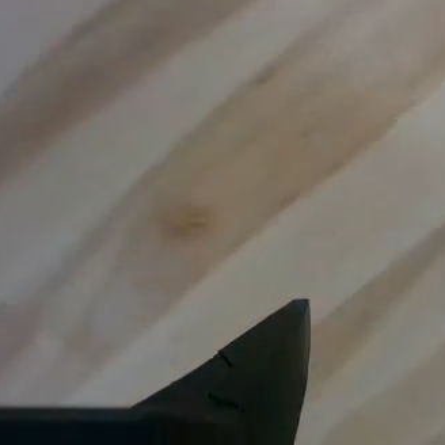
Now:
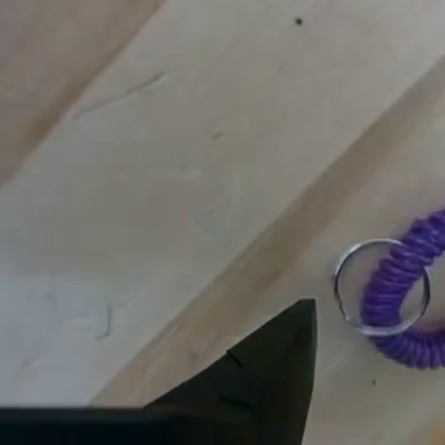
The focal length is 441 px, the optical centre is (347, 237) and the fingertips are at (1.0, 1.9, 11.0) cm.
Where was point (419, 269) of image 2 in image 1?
out of view
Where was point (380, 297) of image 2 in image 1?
out of view
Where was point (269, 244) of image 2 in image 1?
[429, 242]
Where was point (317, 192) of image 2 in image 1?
out of view
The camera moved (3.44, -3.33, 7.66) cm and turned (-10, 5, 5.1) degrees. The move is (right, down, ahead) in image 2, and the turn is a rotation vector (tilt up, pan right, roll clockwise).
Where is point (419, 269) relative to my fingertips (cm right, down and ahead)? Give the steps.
Same point in image 1: out of view, so can't triangulate
Depth ≈ 11.0 cm
Right of the camera = (x - centre x) × depth / focal length = (419 - 347) × 11.0 / 441 = 1.8 cm
Down from the camera = (y - centre y) × depth / focal length = (269 - 237) × 11.0 / 441 = 0.8 cm
From the fingertips = (right, down, depth) - fingertips = (1.8, 0.8, 11.0) - (1.0, 1.9, 11.0) = (0.8, -1.1, 0.0) cm
Is that point where the fingertips would close? maybe
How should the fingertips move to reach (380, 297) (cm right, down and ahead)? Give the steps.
Same point in image 1: out of view, so can't triangulate
Depth ≈ 11.2 cm
Right of the camera = (x - centre x) × depth / focal length = (380 - 347) × 11.2 / 441 = 0.8 cm
Down from the camera = (y - centre y) × depth / focal length = (297 - 237) × 11.2 / 441 = 1.5 cm
From the fingertips = (right, down, depth) - fingertips = (0.8, 1.5, 11.2) - (1.0, 1.9, 11.0) = (-0.2, -0.4, 0.2) cm
Is that point where the fingertips would close? yes
